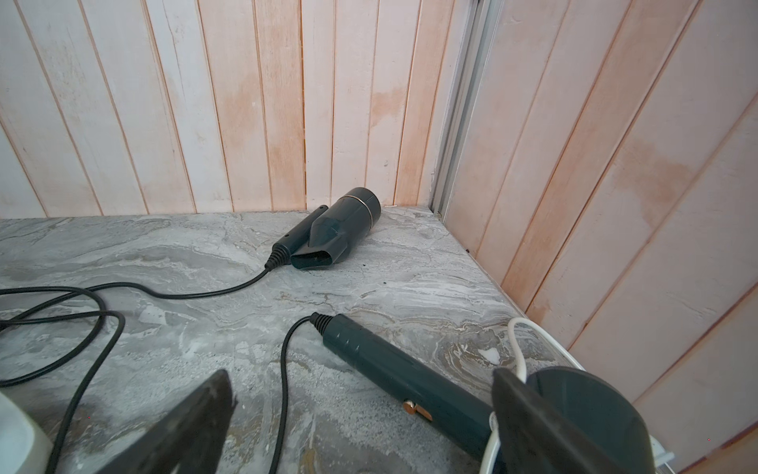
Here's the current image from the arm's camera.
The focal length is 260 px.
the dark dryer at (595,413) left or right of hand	right
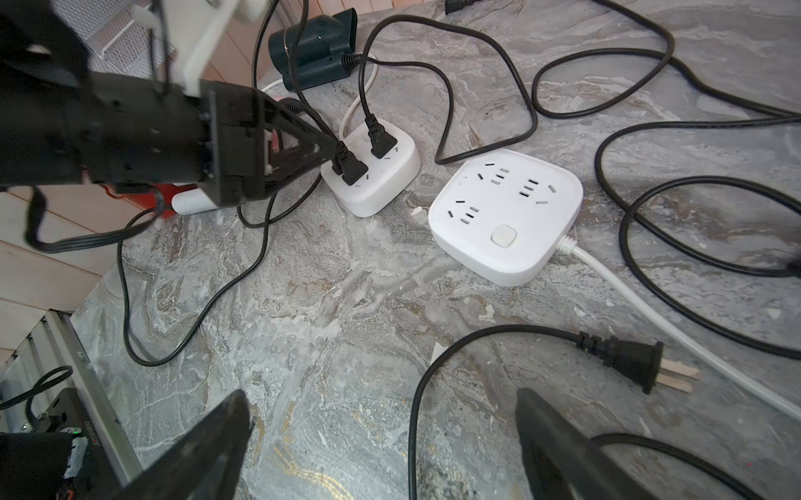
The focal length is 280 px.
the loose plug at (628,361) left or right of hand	right
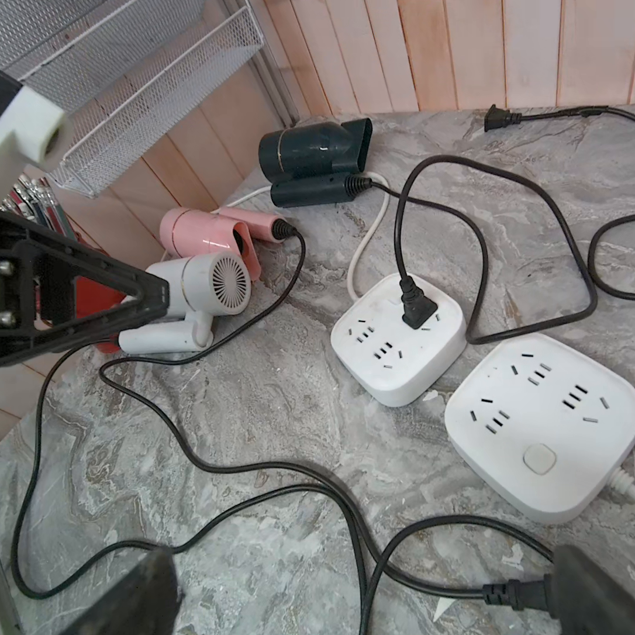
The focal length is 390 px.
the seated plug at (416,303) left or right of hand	right
